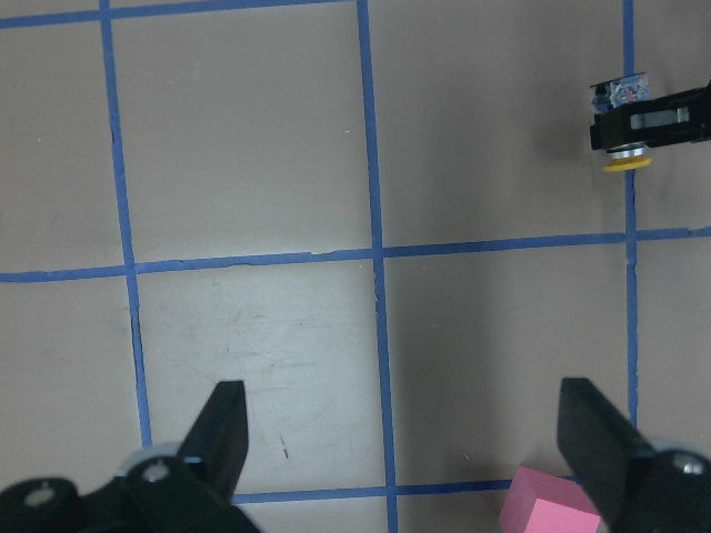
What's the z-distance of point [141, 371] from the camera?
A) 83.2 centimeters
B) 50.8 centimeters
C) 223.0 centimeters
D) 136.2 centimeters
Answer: B) 50.8 centimeters
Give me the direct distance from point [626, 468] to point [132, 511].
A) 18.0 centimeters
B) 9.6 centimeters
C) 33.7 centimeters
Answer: B) 9.6 centimeters
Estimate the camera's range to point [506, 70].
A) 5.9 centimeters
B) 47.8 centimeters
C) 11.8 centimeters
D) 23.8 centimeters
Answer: B) 47.8 centimeters
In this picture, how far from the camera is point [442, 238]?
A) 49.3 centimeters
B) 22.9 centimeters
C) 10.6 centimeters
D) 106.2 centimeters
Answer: A) 49.3 centimeters
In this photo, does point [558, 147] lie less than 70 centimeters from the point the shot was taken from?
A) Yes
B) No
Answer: A) Yes
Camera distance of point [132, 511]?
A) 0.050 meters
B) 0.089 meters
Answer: B) 0.089 meters
